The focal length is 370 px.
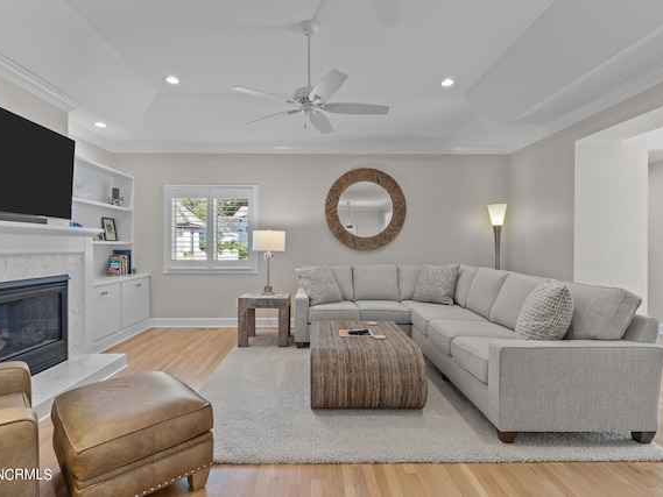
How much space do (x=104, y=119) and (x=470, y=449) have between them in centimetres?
464

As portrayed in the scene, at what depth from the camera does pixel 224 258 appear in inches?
206

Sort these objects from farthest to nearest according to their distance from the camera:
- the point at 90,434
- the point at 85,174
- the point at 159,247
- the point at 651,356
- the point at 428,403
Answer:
the point at 159,247
the point at 85,174
the point at 428,403
the point at 651,356
the point at 90,434

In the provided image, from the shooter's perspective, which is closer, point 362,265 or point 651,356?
point 651,356

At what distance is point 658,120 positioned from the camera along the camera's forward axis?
321 centimetres

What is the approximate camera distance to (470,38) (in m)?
2.89

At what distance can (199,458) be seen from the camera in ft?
5.77

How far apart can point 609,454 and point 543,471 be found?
0.48 m

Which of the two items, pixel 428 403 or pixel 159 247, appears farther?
pixel 159 247

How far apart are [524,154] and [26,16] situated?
5.31 meters

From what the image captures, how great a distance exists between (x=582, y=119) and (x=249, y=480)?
4.37 m

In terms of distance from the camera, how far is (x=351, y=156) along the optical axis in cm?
531

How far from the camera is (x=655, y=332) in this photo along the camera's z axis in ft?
7.64

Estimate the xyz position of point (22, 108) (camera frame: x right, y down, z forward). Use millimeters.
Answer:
(-2493, -1128, 2872)

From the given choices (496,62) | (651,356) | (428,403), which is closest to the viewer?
(651,356)

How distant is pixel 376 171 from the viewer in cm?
530

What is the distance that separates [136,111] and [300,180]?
2202 millimetres

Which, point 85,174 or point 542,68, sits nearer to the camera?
point 542,68

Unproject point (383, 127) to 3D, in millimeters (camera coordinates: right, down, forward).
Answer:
(659, -1536, 4656)

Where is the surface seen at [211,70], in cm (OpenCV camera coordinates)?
(-111, -165, 334)

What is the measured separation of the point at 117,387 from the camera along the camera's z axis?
1894 mm

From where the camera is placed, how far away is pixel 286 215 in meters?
5.28

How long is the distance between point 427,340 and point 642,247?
7.95ft
